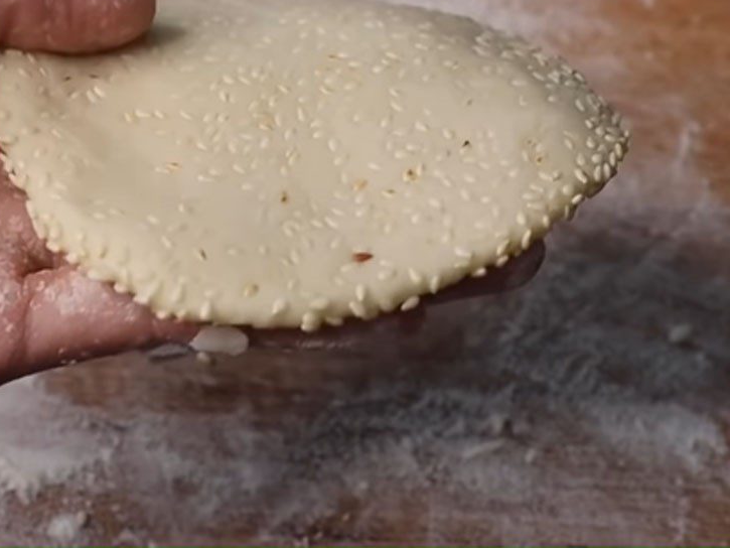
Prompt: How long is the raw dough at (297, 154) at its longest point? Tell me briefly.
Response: Roughly 5.3 inches.

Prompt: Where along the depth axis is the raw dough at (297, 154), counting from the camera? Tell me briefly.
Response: Maybe 16.6 inches.

